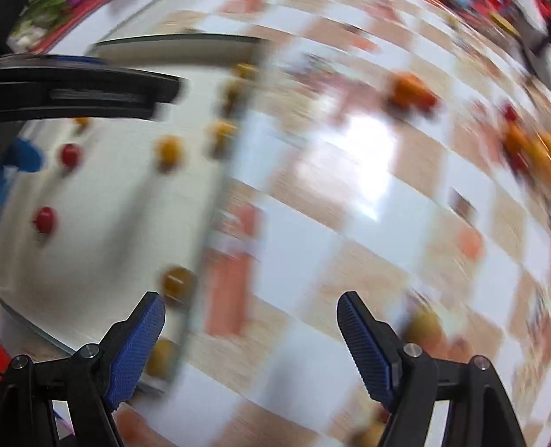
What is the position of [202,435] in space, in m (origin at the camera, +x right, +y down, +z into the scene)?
(-0.048, 0.151, 0.142)

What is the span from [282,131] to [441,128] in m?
0.16

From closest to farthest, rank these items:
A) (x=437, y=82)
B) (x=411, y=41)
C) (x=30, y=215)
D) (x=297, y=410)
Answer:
1. (x=297, y=410)
2. (x=30, y=215)
3. (x=437, y=82)
4. (x=411, y=41)

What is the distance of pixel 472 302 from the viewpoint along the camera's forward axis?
17.0 cm

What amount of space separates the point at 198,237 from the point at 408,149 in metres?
0.19

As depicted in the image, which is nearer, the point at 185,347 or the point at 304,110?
the point at 185,347

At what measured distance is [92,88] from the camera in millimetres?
75

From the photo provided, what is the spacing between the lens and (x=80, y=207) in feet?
0.60

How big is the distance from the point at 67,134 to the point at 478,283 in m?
0.41

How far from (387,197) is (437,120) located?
0.12m

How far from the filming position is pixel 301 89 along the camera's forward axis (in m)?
0.23

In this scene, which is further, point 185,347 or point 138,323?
point 185,347

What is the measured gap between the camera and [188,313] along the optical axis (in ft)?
0.55

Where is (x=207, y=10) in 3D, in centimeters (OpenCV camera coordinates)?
(-8.4, -29.1, 27.3)

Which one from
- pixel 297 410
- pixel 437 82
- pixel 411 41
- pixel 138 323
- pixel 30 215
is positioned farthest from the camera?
pixel 411 41

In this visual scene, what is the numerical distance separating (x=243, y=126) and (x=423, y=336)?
209 millimetres

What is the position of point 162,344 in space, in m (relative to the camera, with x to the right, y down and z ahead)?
(-0.069, 0.077, 0.145)

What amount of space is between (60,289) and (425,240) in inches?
11.66

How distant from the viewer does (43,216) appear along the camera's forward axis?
164 millimetres

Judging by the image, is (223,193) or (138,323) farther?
(223,193)

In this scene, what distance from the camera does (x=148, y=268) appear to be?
0.17m

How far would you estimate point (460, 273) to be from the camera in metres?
0.18

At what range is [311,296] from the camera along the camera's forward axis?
174 millimetres
